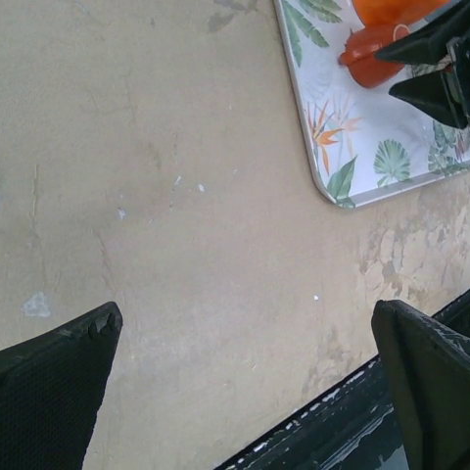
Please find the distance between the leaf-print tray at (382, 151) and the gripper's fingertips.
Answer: 39.8cm away.
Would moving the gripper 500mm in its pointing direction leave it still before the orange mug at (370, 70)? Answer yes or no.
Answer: no
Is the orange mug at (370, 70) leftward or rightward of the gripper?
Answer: From what I can see, right.
